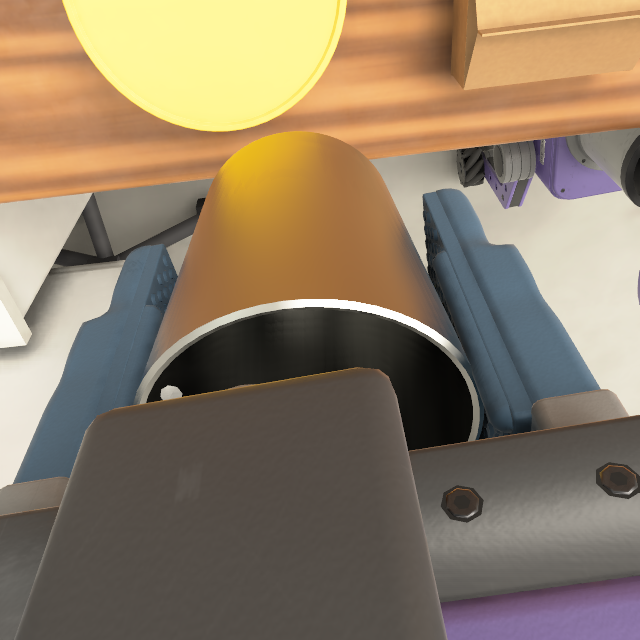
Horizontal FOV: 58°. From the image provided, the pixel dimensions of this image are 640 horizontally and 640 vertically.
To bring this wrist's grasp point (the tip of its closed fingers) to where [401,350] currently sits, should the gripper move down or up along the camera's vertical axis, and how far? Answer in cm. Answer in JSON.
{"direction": "down", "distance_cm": 2.4}

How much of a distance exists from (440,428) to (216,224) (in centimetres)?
6.5

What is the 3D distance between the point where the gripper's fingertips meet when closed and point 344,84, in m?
0.482

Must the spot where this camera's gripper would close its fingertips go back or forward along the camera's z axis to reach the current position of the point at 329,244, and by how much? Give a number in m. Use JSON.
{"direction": "back", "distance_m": 0.053}

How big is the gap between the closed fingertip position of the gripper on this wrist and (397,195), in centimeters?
143.3

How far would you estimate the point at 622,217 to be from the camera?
161.7 cm

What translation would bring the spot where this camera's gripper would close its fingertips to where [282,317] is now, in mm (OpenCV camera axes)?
(-7, 15, 23)

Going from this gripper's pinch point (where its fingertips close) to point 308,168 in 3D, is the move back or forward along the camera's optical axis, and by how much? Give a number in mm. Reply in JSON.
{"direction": "back", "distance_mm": 23}

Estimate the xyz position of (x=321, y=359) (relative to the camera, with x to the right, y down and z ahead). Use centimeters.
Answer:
(0.0, 1.1, 16.7)

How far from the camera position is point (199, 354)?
0.475ft

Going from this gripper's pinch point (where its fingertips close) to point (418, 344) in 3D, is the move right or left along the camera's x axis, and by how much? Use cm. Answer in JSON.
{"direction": "right", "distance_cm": 2.9}

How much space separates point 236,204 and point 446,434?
6.7cm

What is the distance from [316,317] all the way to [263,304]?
91mm

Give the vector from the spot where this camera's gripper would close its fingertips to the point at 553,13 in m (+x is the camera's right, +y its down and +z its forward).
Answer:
(0.197, -0.237, 0.319)

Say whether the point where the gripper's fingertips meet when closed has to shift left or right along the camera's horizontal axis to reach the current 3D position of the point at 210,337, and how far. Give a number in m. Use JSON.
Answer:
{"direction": "left", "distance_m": 0.024}

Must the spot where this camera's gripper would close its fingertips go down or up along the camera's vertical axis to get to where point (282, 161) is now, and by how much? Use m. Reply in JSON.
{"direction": "up", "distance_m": 0.022}

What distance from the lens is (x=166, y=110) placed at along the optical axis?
46.5 centimetres

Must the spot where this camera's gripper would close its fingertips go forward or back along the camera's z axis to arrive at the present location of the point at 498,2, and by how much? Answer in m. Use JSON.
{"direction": "forward", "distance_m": 0.318}

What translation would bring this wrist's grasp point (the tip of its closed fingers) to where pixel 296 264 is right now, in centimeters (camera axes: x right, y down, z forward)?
(0.1, 0.6, -5.9)

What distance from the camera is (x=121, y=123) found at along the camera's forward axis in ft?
1.961
